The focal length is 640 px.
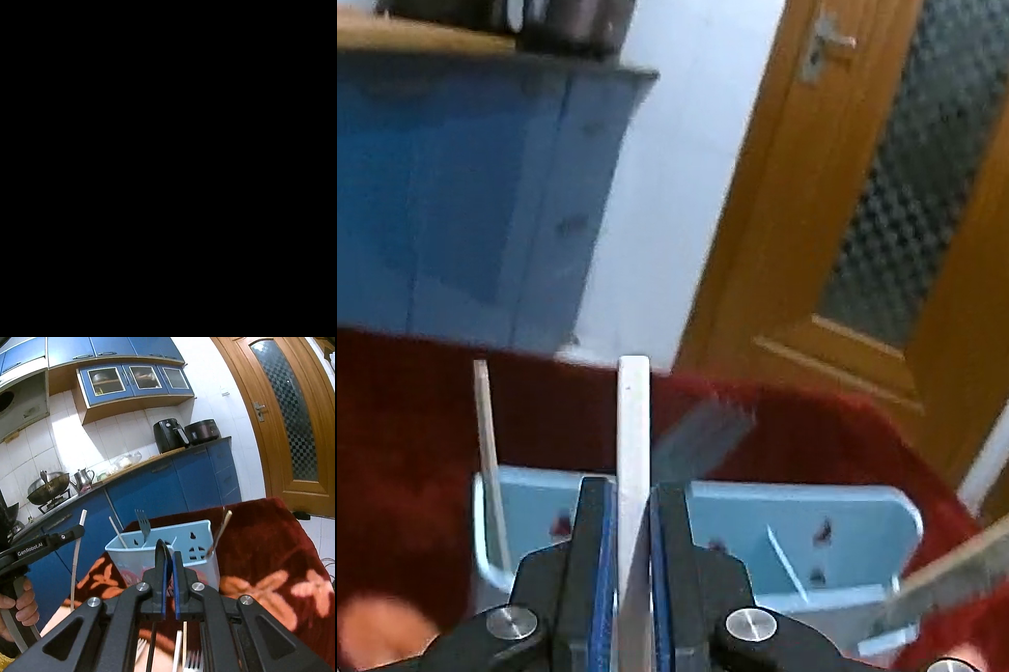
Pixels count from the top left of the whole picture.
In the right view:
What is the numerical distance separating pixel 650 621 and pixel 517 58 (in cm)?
96.3

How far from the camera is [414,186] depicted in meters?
0.850

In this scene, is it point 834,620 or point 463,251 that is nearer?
point 834,620

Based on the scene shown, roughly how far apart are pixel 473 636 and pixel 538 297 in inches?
56.06

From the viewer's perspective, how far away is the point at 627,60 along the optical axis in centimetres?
149.8

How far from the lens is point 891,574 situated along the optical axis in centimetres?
27.4

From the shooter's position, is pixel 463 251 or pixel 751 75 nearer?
pixel 463 251

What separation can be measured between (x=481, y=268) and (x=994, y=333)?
119.4 cm

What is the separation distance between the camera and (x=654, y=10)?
1432 mm

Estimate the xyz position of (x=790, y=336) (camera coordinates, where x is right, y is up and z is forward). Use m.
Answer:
(0.298, -0.002, 1.619)

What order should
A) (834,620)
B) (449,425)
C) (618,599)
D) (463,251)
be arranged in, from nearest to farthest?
(618,599), (834,620), (449,425), (463,251)

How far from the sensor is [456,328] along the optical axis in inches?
44.93

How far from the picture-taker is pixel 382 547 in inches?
11.39

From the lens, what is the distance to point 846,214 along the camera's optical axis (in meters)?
1.478

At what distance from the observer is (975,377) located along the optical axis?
4.894 feet

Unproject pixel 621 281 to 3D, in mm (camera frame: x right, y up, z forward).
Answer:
(-137, 145, 1710)

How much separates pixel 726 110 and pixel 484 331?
30.37 inches
